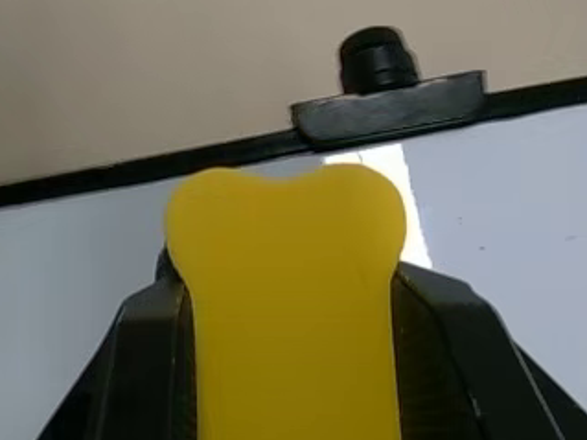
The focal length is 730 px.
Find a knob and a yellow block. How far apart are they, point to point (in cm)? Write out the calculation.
Knob: at (378, 61), depth ≈ 11.2 cm
Yellow block: at (293, 416), depth ≈ 8.6 cm
Difference in the image plane ≈ 5.1 cm
Depth difference = 11.2 − 8.6 = 2.6 cm
Distance = √(difference in the image plane² + depth difference²) = √(5.1² + 2.6²) = 5.7 cm
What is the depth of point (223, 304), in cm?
9.2
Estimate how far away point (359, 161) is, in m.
0.115
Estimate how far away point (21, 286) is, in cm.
11.8
